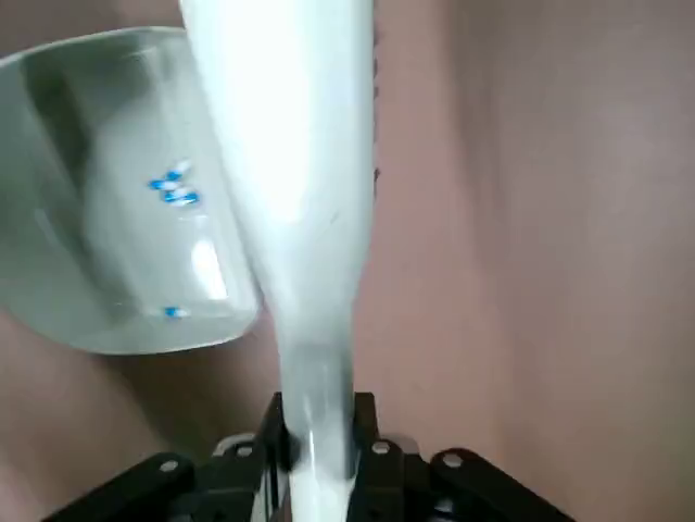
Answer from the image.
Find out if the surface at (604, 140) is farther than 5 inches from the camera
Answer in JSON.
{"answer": true}

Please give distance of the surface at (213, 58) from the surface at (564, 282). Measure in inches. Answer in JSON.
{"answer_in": 13.2}

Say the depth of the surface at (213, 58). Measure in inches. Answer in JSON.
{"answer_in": 3.8}

